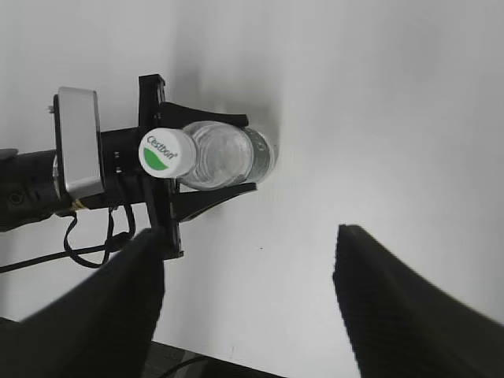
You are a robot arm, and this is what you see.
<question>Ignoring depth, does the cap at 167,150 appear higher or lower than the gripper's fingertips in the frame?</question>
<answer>higher</answer>
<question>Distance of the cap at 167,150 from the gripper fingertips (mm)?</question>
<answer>roughly 139 mm</answer>
